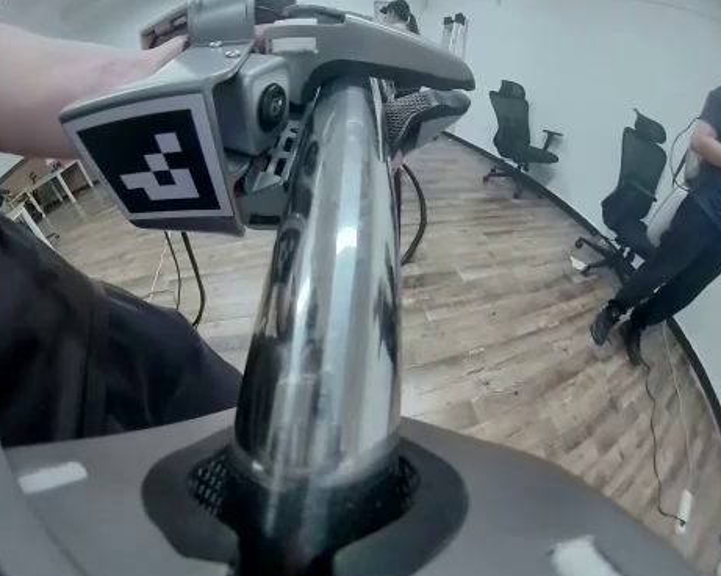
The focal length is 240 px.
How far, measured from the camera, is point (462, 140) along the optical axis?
10.689 ft

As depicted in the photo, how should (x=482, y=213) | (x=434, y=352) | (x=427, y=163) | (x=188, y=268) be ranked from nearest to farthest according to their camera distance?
(x=434, y=352) → (x=188, y=268) → (x=482, y=213) → (x=427, y=163)

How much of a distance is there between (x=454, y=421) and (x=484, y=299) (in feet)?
2.17

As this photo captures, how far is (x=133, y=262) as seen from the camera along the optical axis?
4.102ft

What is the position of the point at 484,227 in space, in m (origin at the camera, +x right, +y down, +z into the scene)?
(0.921, -0.437, 1.695)

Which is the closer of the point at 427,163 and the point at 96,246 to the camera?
the point at 96,246

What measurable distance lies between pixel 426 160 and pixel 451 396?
2571mm

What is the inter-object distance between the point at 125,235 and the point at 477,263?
2.83 meters

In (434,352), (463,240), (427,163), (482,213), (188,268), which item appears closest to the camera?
(434,352)

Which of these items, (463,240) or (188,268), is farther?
(463,240)

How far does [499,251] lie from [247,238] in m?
1.68

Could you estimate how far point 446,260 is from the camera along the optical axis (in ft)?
4.64

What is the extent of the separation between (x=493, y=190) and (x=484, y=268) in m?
1.28

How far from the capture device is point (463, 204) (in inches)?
75.54

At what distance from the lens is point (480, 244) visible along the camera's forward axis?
5.077 ft

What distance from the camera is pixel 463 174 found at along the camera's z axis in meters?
2.38

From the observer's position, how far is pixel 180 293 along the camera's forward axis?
3.616 ft

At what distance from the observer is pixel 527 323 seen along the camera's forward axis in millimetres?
1142

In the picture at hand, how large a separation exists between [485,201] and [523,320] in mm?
1278

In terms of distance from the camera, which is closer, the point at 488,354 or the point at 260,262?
the point at 488,354

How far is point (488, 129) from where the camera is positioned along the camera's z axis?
2.71 meters

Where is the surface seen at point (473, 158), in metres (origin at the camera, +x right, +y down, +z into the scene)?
(1.493, -1.625, 2.801)

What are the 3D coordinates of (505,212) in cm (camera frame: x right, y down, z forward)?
(125.6, -63.3, 190.1)
